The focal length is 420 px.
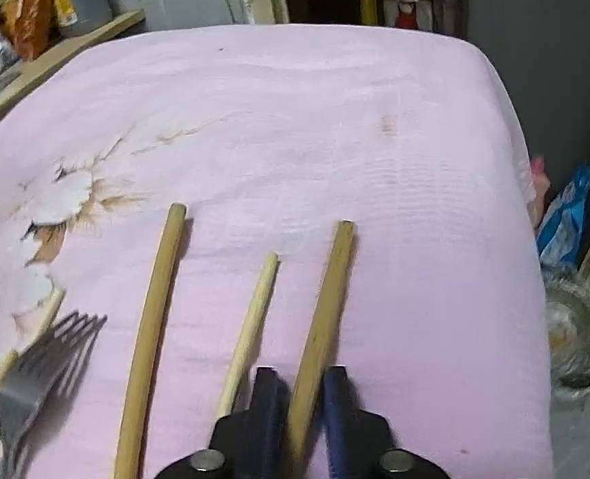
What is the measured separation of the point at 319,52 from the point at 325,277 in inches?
9.40

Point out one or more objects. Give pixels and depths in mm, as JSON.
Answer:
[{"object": "thinner pale chopstick", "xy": [251, 322], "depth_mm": 137}, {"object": "thick brown chopstick", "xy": [323, 322], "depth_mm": 129}]

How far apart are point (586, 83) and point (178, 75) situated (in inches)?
39.20

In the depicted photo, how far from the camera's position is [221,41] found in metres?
0.357

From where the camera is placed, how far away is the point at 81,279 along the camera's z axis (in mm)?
179

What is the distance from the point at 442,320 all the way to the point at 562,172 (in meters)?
1.128

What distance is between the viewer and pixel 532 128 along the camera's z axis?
948 mm

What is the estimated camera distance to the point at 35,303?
0.173 meters

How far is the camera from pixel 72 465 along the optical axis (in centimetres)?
11.3

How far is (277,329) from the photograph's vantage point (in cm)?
13.7

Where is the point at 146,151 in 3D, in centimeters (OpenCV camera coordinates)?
(-9.3, -5.7, 24.8)

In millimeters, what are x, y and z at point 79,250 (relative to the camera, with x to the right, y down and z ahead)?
(-110, 4, 194)

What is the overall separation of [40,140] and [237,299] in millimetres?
266

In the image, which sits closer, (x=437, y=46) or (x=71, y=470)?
(x=71, y=470)

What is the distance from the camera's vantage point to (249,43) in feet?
1.131

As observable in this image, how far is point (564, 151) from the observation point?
94.2 centimetres

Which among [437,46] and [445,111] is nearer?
[445,111]

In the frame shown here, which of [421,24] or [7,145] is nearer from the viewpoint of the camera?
[7,145]
